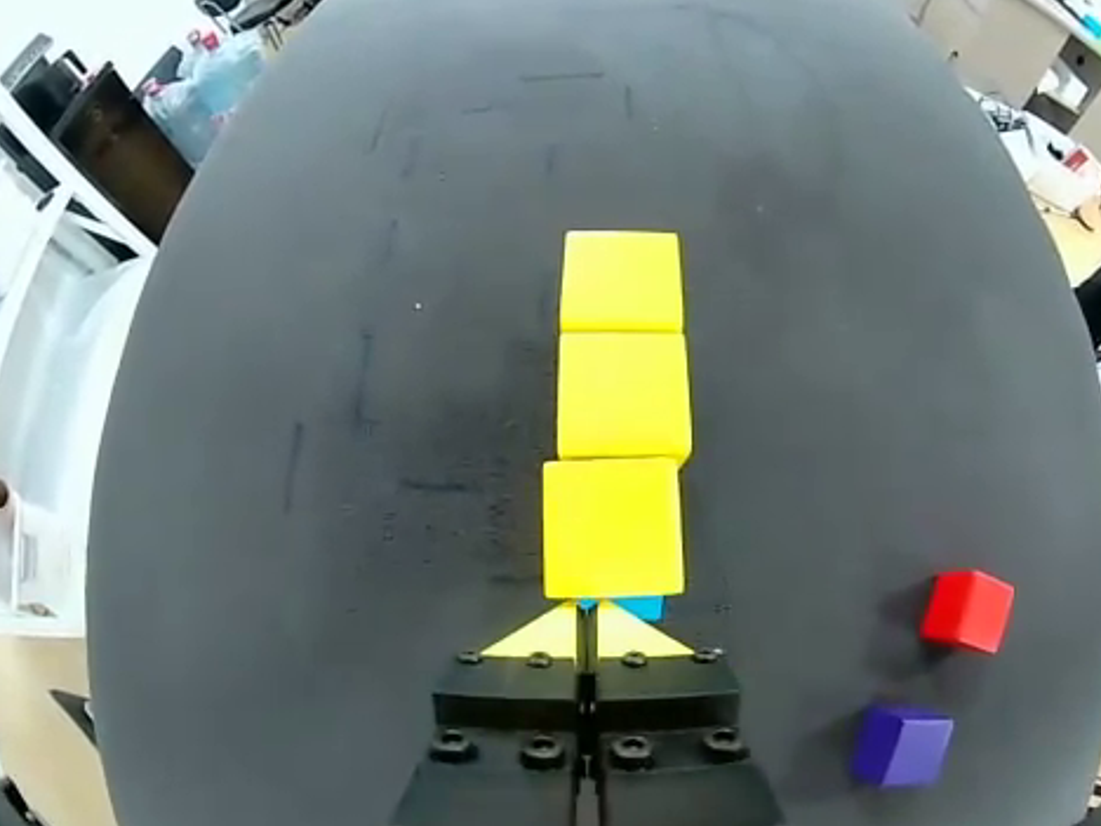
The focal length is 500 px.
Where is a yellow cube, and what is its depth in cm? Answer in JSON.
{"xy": [612, 514], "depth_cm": 10.7}
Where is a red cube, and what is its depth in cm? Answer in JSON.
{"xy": [968, 617], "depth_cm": 14.5}
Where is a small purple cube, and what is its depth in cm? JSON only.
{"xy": [904, 742], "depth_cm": 13.2}
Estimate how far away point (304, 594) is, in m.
0.185
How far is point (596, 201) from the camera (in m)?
0.240
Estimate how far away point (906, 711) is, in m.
0.149
